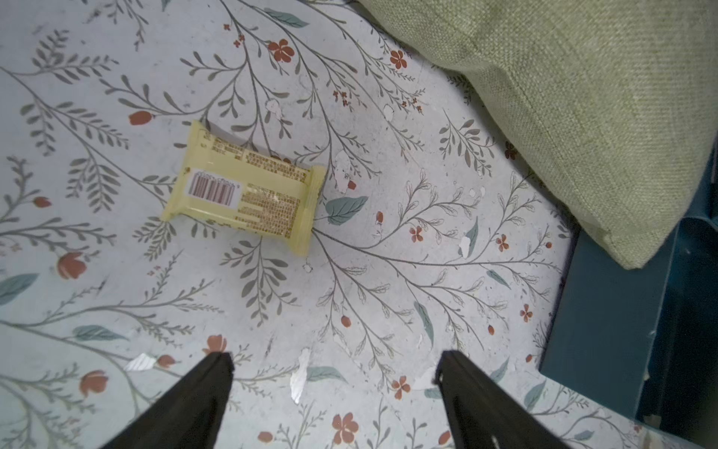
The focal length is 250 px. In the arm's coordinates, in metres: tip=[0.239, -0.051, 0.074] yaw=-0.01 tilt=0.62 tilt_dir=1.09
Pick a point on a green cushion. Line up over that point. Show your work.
Green cushion: at (594, 78)
Spot straight below the gripper: (309, 316)
Offset right in the picture: about 0.118 m
Offset up in the picture: about 0.115 m
Picture right, in the arm's axes = (cos(yaw), sin(yaw)) = (cos(-0.01), sin(-0.01)) = (1.000, -0.010)
Picture up, in the arm's axes = (-sin(yaw), cos(yaw)) = (0.010, 1.000)
Move = offset right * picture right + offset up * picture up = 0.118 * (1.000, -0.010) + 0.115 * (0.010, 1.000) = (0.119, 0.114) m
Target = tip + move = (0.239, -0.051) + (0.119, 0.114) = (0.358, 0.063) m
Distance to move = sqrt(0.119^2 + 0.114^2) = 0.165 m
Lined up to begin with (within 0.02 m)? 0.165 >= 0.02, so no
